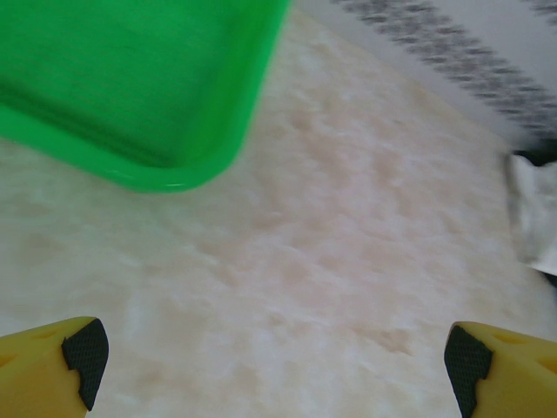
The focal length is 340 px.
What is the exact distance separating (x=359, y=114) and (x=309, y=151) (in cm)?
12.0

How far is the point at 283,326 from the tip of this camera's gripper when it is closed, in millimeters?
236

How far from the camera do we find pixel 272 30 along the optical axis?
12.12 inches

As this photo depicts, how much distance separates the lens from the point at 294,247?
35.5cm

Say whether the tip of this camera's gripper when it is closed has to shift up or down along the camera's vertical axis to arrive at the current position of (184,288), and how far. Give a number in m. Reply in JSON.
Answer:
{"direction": "down", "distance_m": 0.031}

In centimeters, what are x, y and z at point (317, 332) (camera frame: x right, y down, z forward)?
(4.3, 11.7, 33.1)

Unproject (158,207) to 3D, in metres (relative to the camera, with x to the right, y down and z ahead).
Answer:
(-0.102, -0.004, 0.307)

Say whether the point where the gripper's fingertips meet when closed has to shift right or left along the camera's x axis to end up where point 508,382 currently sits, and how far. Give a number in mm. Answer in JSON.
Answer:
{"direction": "right", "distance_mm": 49}

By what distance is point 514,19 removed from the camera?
461 millimetres

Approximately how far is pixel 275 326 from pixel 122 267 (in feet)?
0.471

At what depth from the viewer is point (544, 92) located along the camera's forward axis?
54.5 cm

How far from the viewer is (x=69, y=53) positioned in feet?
1.042

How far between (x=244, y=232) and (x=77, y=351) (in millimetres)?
255

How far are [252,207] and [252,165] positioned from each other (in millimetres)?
48

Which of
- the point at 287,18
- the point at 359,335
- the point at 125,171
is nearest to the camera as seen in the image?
the point at 125,171

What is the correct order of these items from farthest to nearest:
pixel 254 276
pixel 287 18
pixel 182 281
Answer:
pixel 287 18 > pixel 254 276 > pixel 182 281

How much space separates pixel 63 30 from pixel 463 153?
572 mm

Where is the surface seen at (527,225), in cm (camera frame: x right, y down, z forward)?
(40.3, 2.2, 53.4)

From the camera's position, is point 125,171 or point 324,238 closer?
point 125,171

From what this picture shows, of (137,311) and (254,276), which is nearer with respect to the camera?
(137,311)

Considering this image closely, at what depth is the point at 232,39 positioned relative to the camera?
0.410m

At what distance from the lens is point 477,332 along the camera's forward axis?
0.082 m

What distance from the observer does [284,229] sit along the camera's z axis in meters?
0.357

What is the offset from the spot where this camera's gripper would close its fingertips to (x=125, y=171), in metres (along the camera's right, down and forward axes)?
(-0.092, -0.059, 0.118)

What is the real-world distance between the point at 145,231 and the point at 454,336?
0.259m

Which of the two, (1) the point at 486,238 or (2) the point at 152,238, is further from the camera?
(1) the point at 486,238

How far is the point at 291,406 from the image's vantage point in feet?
0.969
